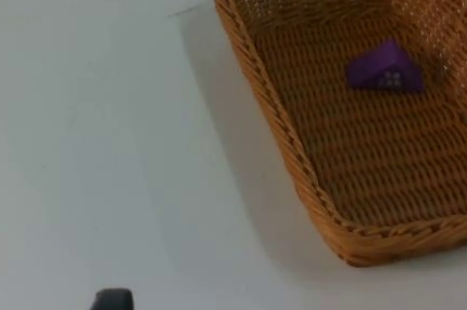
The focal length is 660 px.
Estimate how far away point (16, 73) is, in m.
0.596
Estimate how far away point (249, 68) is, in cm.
50.8
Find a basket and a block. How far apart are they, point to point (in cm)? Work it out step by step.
Basket: at (268, 99), depth: about 48.4 cm
Block: at (385, 70), depth: about 54.4 cm
Offset across the image: about 10.8 cm
Depth offset = 54.4 - 48.4 = 6.0 cm
Total distance = sqrt(offset across the image^2 + depth offset^2) = sqrt(10.8^2 + 6.0^2) = 12.4 cm
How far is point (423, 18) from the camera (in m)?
0.589
